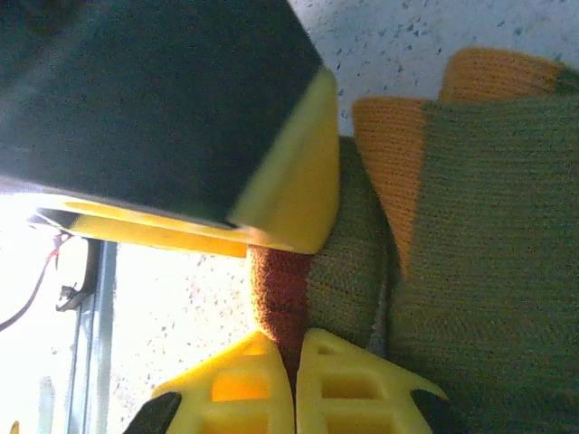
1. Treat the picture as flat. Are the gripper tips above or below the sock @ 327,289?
Below
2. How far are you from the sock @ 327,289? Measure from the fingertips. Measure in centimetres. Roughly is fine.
About 2 cm
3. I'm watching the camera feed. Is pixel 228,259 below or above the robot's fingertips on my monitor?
Above
